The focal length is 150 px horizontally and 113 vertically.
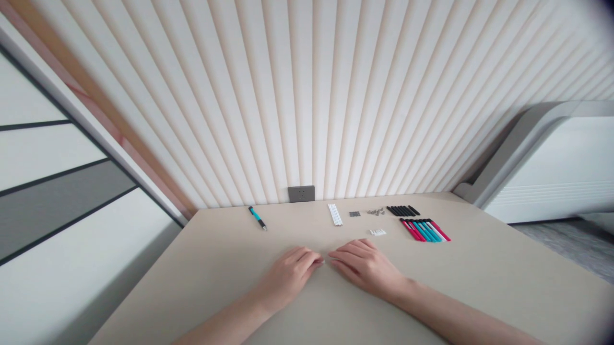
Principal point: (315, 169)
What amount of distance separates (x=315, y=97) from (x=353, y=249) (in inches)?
35.71

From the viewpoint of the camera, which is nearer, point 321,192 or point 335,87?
point 335,87

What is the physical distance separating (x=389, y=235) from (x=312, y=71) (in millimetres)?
965

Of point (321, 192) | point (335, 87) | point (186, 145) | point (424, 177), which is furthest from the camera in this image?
point (321, 192)

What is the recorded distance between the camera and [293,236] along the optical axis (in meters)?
0.395

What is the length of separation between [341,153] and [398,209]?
2.207 ft

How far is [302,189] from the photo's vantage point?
0.503m

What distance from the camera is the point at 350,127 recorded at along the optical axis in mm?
943

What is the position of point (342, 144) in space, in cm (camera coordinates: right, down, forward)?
(18.5, -22.7, 102.9)

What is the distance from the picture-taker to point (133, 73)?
0.745 meters

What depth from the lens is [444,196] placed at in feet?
1.927

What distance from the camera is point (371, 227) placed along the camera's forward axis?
1.411ft

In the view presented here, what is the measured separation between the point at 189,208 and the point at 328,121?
34.10 inches

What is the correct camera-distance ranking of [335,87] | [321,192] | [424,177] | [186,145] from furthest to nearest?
[321,192] > [186,145] > [335,87] > [424,177]

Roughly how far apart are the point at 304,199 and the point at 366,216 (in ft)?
0.697

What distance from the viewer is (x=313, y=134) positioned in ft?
3.209

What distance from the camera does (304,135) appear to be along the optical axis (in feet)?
3.222

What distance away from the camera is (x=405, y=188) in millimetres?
571

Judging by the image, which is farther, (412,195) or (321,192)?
(321,192)

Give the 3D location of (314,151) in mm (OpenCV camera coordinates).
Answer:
(2, -169, 1069)

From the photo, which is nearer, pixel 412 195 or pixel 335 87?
pixel 412 195

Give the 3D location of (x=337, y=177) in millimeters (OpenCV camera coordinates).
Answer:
(183, 82, 1238)

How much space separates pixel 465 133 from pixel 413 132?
0.168 metres
